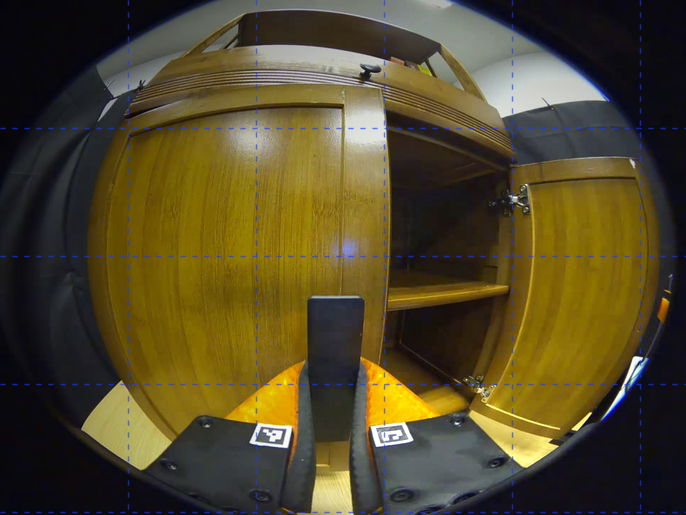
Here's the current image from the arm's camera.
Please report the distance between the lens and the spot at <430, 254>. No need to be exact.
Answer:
0.51m
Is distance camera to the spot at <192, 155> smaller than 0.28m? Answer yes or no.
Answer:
Yes
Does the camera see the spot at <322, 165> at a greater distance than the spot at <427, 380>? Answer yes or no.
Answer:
No
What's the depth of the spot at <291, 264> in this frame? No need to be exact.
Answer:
0.17m
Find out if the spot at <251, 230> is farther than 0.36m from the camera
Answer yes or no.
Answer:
No
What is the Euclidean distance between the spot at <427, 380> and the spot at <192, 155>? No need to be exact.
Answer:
0.63m
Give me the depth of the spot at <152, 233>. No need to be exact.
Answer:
0.14m
